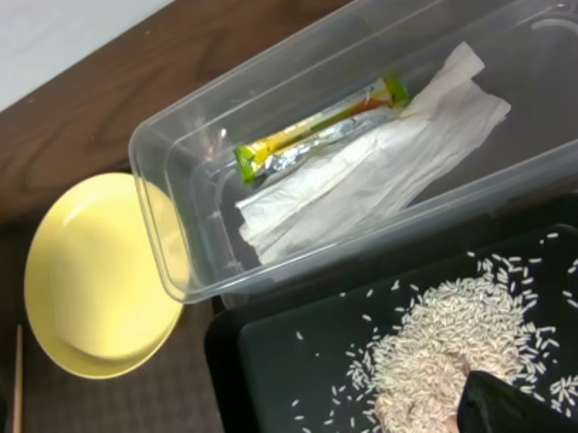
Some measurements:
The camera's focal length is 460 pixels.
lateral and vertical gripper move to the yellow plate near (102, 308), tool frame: 117 mm to the left, 165 mm down
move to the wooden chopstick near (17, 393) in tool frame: 209 mm to the left, 256 mm down, 279 mm forward
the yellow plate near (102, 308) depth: 431 mm
